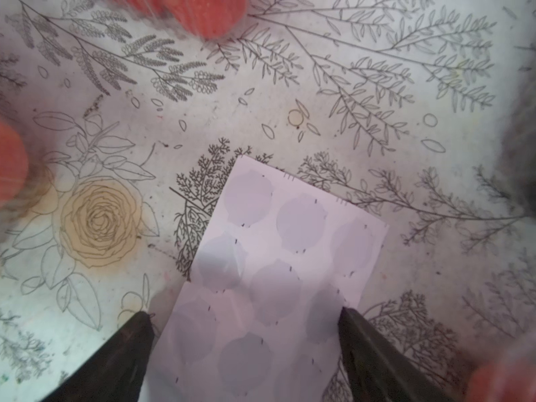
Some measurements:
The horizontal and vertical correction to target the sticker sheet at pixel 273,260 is 1.3 centimetres to the right and 1.9 centimetres up.
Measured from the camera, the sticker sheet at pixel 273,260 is 10.2 centimetres away.
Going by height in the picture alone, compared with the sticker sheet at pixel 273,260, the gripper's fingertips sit lower.
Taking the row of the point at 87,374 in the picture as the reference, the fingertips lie above it.
